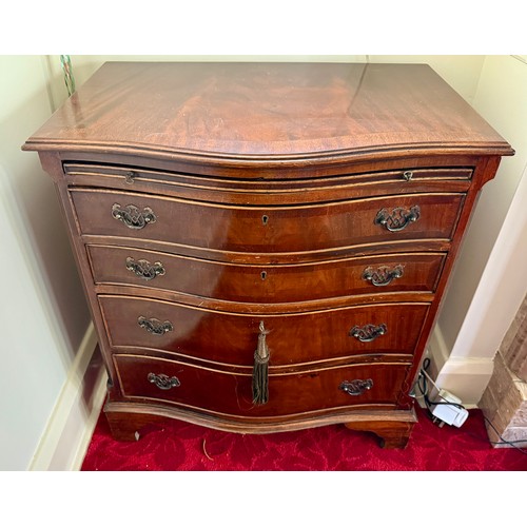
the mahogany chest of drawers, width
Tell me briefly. Best guess: 0.70 m.
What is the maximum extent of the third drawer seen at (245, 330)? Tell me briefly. Around 0.61 m, longest side.
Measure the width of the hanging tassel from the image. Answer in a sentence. It measures about 0.03 m.
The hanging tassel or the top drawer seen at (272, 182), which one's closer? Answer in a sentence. The nearer one is the top drawer.
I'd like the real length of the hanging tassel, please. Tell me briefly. About 0.16 m.
